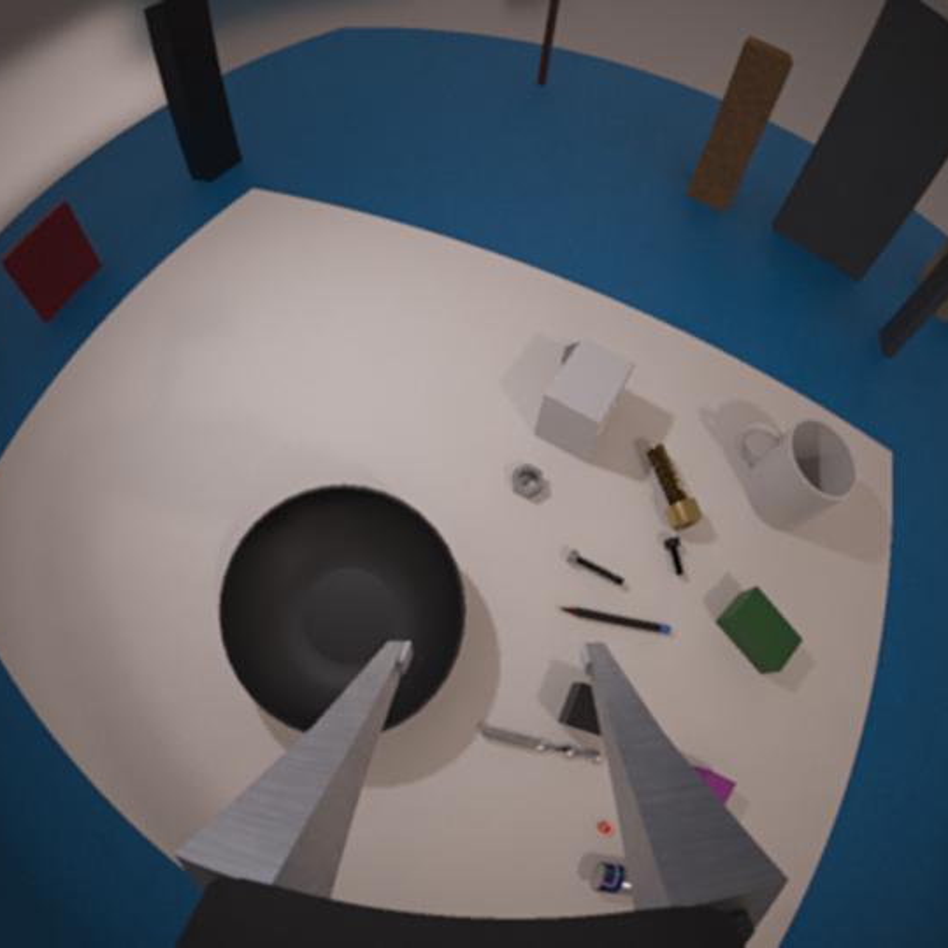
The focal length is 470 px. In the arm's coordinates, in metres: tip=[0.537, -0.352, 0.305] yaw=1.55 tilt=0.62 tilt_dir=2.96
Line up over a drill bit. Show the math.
Drill bit: at (536, 743)
Where the gripper would land if lowered straight down: (481, 669)
Error right in the picture ≈ 0.041 m
Error up in the picture ≈ -0.060 m
Picture right, in the arm's axes = (cos(yaw), sin(yaw)) = (cos(1.55), sin(1.55)) = (0.021, 1.000)
Picture up, in the arm's axes = (-sin(yaw), cos(yaw)) = (-1.000, 0.021)
Move = error right · picture right + error up · picture up = 0.041 · (0.021, 1.000) + (-0.060) · (-1.000, 0.021) = (0.061, 0.040) m
Target = tip + move = (0.537, -0.352) + (0.061, 0.040) = (0.598, -0.312) m
Distance to move = √(0.061² + 0.040²) = 0.073 m
Lined up before the move (within 0.02 m)? 0.073 ≥ 0.02, so no
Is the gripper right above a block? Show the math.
Block: at (580, 710)
Where the gripper would land if lowered straight down: (481, 669)
Error right in the picture ≈ 0.070 m
Error up in the picture ≈ -0.034 m
Picture right, in the arm's axes = (cos(yaw), sin(yaw)) = (cos(1.55), sin(1.55)) = (0.021, 1.000)
Picture up, in the arm's axes = (-sin(yaw), cos(yaw)) = (-1.000, 0.021)
Move = error right · picture right + error up · picture up = 0.070 · (0.021, 1.000) + (-0.034) · (-1.000, 0.021) = (0.035, 0.069) m
Target = tip + move = (0.537, -0.352) + (0.035, 0.069) = (0.572, -0.283) m
Distance to move = √(0.035² + 0.069²) = 0.077 m
Lined up (within 0.02 m)? 0.077 ≥ 0.02, so no
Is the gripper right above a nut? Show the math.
Nut: at (532, 474)
Where the gripper would land if lowered straight down: (481, 669)
Error right in the picture ≈ 0.044 m
Error up in the picture ≈ 0.167 m
Picture right, in the arm's axes = (cos(yaw), sin(yaw)) = (cos(1.55), sin(1.55)) = (0.021, 1.000)
Picture up, in the arm's axes = (-sin(yaw), cos(yaw)) = (-1.000, 0.021)
Move = error right · picture right + error up · picture up = 0.044 · (0.021, 1.000) + 0.167 · (-1.000, 0.021) = (-0.166, 0.048) m
Target = tip + move = (0.537, -0.352) + (-0.166, 0.048) = (0.371, -0.304) m
Distance to move = √((-0.166)² + 0.048²) = 0.173 m
Lined up (within 0.02 m)? 0.173 ≥ 0.02, so no
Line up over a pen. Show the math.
Pen: at (617, 620)
Where the gripper would land if lowered straight down: (481, 669)
Error right in the picture ≈ 0.109 m
Error up in the picture ≈ 0.037 m
Picture right, in the arm's axes = (cos(yaw), sin(yaw)) = (cos(1.55), sin(1.55)) = (0.021, 1.000)
Picture up, in the arm's axes = (-sin(yaw), cos(yaw)) = (-1.000, 0.021)
Move = error right · picture right + error up · picture up = 0.109 · (0.021, 1.000) + 0.037 · (-1.000, 0.021) = (-0.035, 0.110) m
Target = tip + move = (0.537, -0.352) + (-0.035, 0.110) = (0.502, -0.242) m
Distance to move = √((-0.035)² + 0.110²) = 0.115 m
Lined up before the move (within 0.02 m)? 0.115 ≥ 0.02, so no
